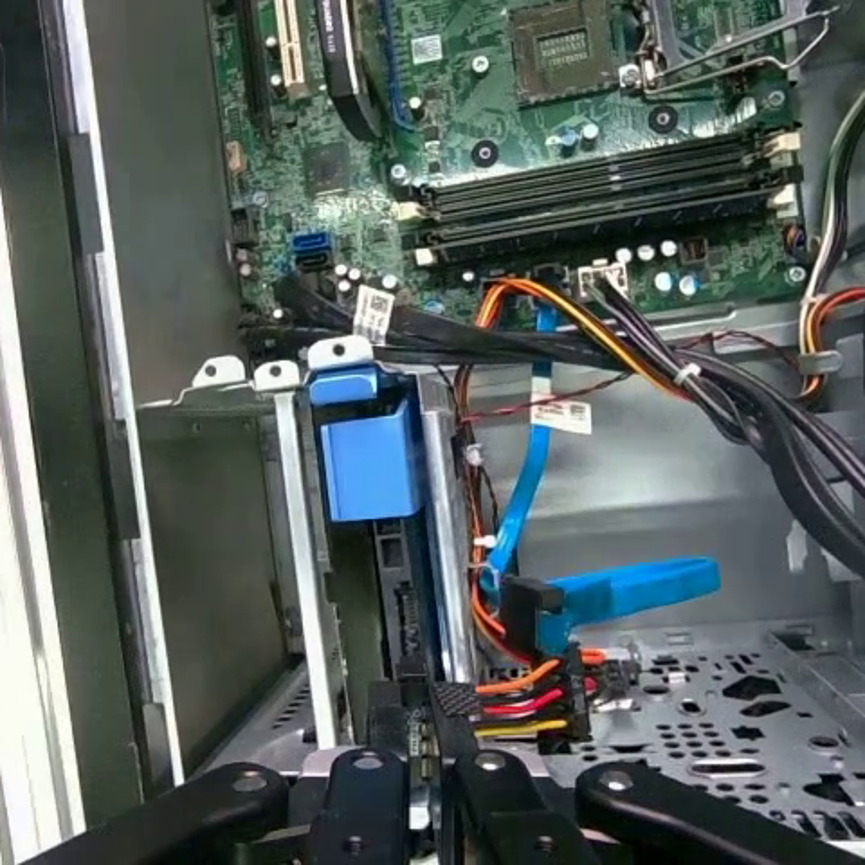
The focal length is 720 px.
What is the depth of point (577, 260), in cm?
30.3
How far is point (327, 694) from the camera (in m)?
0.195
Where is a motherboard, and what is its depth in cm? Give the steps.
Position in the image: (429, 148)
Edge pixels: (226, 160), (797, 160)
Apparent span = 797 − 226 = 571 px
Real span ≈ 24.7 cm
Depth = focal length × real span / apparent span = 720 × 24.7 / 571 = 31.1 cm
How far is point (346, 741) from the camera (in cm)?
19.5
